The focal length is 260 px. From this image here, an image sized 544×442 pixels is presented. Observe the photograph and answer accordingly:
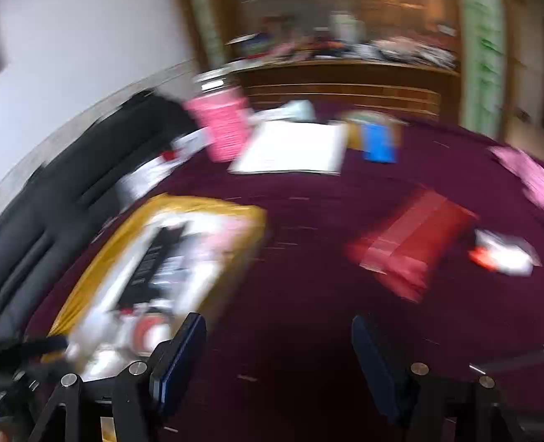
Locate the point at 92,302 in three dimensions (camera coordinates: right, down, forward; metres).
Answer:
(-0.247, 0.103, 0.274)

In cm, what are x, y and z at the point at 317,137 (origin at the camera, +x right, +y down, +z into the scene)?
(8.7, -16.7, 47.9)

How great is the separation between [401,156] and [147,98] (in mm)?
1421

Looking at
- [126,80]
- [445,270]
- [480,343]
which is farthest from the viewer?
[126,80]

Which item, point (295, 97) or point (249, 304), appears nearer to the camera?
point (249, 304)

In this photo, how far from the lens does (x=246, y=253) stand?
0.282 metres

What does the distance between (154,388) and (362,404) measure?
0.551 ft

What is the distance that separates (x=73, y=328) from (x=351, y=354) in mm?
339

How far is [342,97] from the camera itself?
1080 millimetres

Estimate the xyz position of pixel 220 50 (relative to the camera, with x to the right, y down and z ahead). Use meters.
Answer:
(-0.302, -1.011, 1.241)

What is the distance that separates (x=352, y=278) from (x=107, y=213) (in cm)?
116.4

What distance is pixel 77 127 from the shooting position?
1.054 meters

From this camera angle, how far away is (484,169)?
344mm

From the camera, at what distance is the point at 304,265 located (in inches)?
10.67

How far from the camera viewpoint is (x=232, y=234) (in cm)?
27.1

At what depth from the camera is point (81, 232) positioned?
3.032 feet

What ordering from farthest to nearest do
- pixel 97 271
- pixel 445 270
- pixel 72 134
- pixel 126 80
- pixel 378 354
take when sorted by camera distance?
pixel 126 80 > pixel 72 134 > pixel 97 271 > pixel 445 270 > pixel 378 354

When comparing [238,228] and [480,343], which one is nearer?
[480,343]

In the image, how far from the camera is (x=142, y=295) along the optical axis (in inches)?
10.43

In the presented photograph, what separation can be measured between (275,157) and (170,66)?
1590mm

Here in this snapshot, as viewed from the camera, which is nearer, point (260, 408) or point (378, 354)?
point (378, 354)

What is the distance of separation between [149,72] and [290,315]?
1774mm

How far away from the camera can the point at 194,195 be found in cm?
42.8
